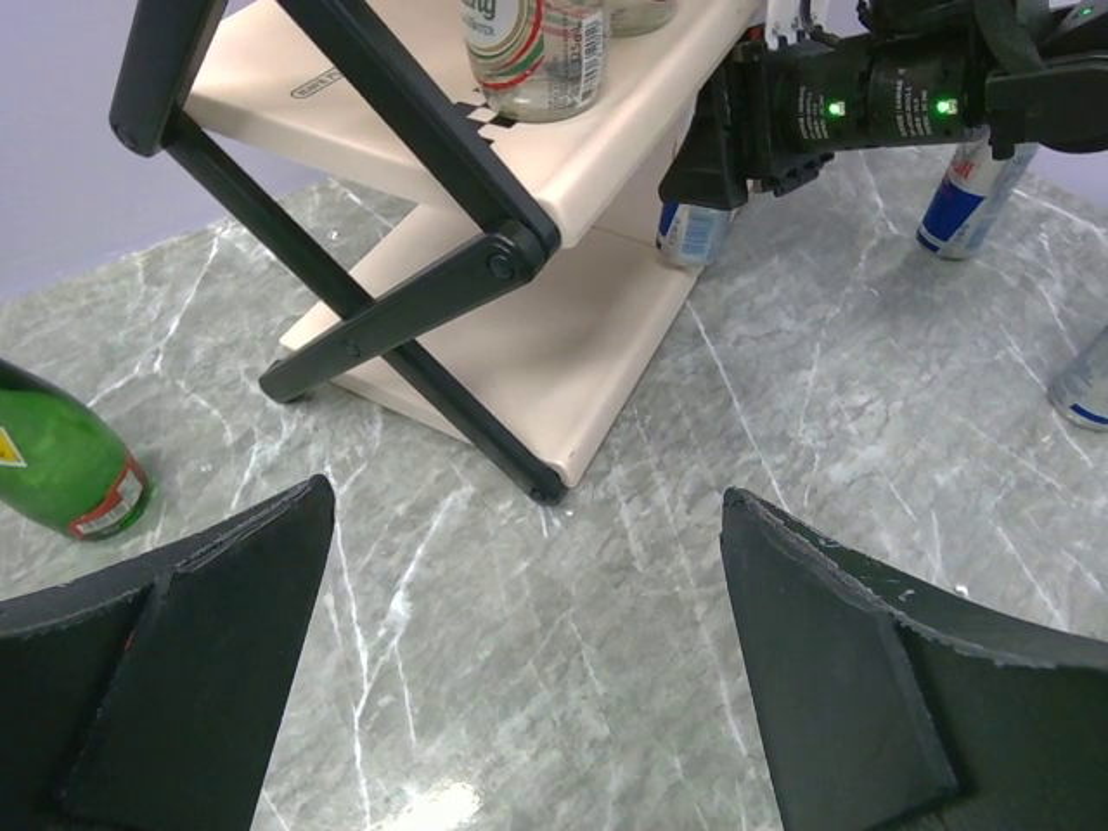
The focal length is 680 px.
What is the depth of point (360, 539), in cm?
43.9
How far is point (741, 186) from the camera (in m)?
0.438
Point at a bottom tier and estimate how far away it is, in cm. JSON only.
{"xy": [551, 355], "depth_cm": 49.5}
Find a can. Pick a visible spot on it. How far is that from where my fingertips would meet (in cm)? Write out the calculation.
Where the fingertips would meet: at (524, 500), depth ≈ 14.9 cm
Can: at (979, 182), depth ≈ 52.7 cm
Ahead = object depth − fingertip depth = 52.7 − 14.9 = 37.8 cm
Right of the fingertips ≈ 34.2 cm
Down from the fingertips ≈ -20.4 cm
Total distance = √(ahead² + right² + down²) = √(37.8² + 34.2² + (-20.4)²) = 54.9 cm
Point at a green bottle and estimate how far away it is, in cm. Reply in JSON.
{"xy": [71, 475], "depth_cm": 39.2}
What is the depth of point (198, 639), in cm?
9.5
